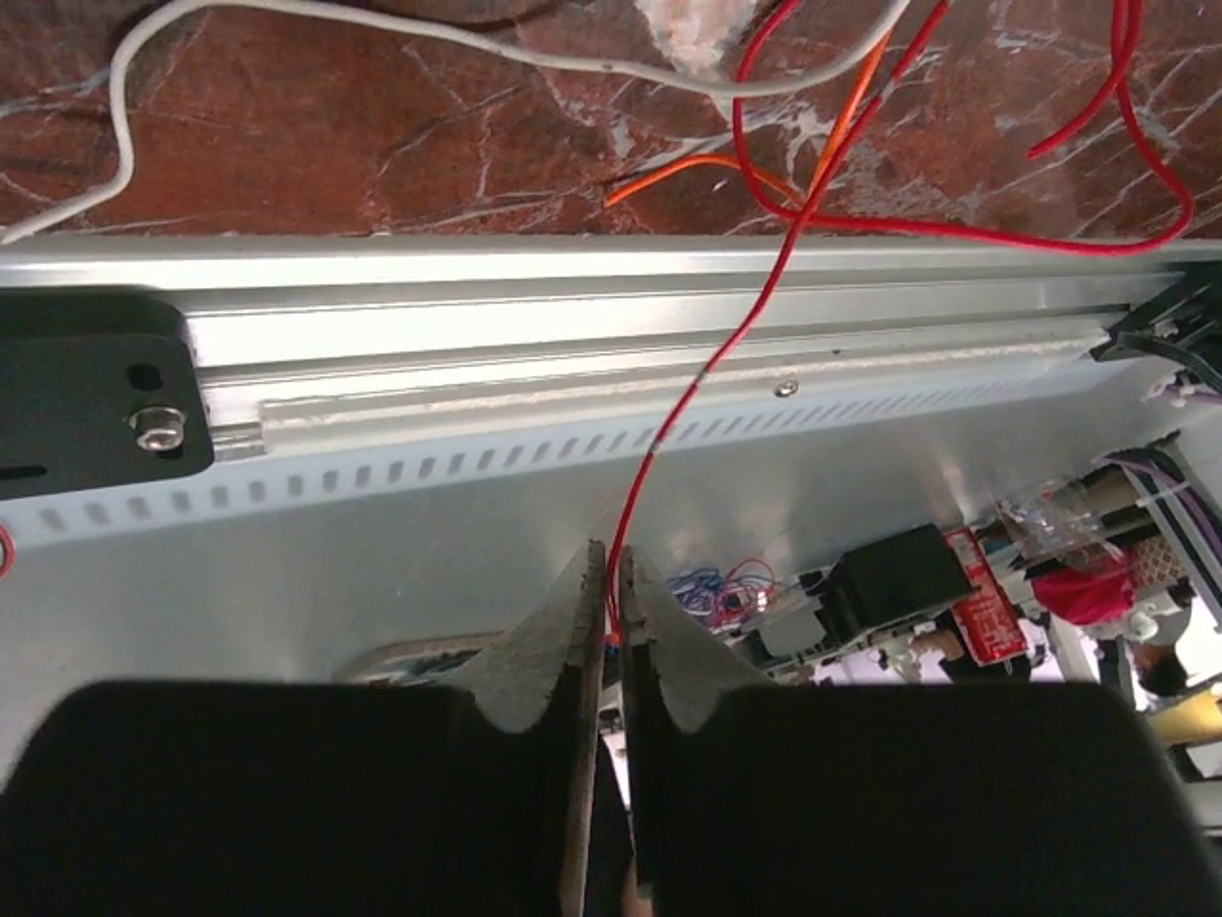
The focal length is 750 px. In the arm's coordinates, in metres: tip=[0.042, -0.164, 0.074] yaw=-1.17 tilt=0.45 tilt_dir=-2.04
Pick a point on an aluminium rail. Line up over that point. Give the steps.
Aluminium rail: at (480, 325)
Where the gripper would land: (487, 238)
Offset right in the image ~ -0.008 m
Offset up in the image ~ -0.032 m
Image right, in the arm's axes = (cos(yaw), sin(yaw)) = (cos(-1.17), sin(-1.17)) = (0.390, -0.921)
Image up, in the arm's axes = (-sin(yaw), cos(yaw)) = (0.921, 0.390)
Move = offset right * image right + offset up * image up = -0.008 * (0.390, -0.921) + (-0.032) * (0.921, 0.390) = (-0.033, -0.005) m
Goal = tip + move = (0.042, -0.164) + (-0.033, -0.005) = (0.009, -0.169) m
Distance to move = sqrt((-0.033)**2 + (-0.005)**2) = 0.033 m
Already lined up (within 0.02 m)? 0.033 >= 0.02, so no
